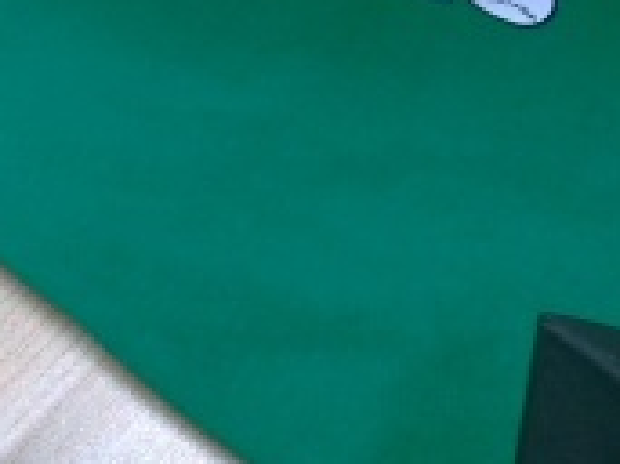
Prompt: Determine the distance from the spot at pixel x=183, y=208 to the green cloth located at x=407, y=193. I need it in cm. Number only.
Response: 4.1

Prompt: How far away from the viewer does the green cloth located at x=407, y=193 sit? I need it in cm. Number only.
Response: 15.1

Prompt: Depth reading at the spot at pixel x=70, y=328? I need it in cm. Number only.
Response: 12.2

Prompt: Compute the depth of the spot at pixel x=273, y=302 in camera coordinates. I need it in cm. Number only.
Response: 13.1

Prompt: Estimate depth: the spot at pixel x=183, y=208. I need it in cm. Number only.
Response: 14.1

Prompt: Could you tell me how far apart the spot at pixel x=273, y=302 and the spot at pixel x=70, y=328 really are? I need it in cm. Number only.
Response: 3.4

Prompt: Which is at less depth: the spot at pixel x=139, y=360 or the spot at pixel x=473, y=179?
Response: spot at pixel x=139, y=360

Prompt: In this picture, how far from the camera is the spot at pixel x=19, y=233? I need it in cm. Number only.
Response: 13.3

